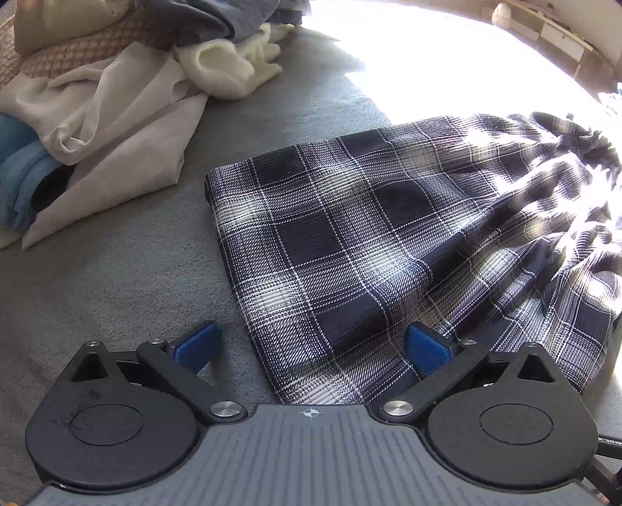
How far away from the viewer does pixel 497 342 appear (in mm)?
134

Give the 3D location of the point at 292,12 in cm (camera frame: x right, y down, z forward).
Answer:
(-3.0, -35.9, 31.7)

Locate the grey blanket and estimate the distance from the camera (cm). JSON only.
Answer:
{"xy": [97, 280], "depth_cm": 16.1}

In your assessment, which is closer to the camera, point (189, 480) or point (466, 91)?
point (189, 480)

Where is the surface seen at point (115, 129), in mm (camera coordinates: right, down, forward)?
(-165, -106, 185)

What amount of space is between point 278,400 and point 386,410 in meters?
0.078

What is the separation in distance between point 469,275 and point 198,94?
10.80 inches

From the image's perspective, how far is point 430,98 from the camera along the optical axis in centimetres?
27.0

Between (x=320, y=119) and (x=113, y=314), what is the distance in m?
0.222

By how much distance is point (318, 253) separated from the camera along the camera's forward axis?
0.160m

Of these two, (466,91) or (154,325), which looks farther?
(466,91)

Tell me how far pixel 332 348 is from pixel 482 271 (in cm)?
10.0

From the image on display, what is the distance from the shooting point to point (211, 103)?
10.16 inches

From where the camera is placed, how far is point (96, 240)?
177mm

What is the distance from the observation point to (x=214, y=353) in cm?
13.2

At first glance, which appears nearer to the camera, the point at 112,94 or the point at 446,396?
the point at 446,396

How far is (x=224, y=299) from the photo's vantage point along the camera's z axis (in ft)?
0.516

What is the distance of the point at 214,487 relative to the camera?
3.6 cm
